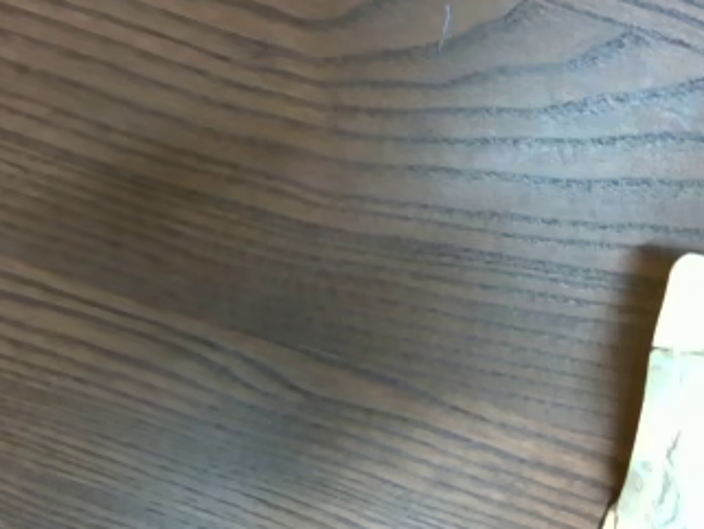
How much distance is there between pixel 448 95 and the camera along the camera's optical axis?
218 millimetres

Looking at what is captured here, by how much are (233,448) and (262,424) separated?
0.014m

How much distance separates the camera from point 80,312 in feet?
0.769

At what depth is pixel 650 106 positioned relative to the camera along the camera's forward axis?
21.5 cm

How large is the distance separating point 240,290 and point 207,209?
0.091 feet

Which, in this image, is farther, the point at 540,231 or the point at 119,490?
the point at 119,490

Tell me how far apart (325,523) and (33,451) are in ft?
0.346

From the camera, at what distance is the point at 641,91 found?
21.5cm

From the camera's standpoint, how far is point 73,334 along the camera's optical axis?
0.236 m

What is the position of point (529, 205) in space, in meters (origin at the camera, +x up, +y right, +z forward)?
(0.018, 0.055, 0.222)

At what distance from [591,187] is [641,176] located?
0.015 m

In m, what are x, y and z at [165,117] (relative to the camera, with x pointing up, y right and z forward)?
(0.045, -0.058, 0.223)

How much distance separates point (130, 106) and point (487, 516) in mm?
178

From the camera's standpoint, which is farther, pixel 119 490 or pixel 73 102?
pixel 119 490

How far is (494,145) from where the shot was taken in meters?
0.219

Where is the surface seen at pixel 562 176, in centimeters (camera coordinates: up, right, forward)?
(2.6, 6.4, 22.0)

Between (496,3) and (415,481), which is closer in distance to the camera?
(496,3)

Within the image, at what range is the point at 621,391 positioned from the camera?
22.9cm

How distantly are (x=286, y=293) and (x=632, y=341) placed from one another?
0.367 feet

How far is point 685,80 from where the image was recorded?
8.40 inches

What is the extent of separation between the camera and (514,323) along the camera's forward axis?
8.96 inches
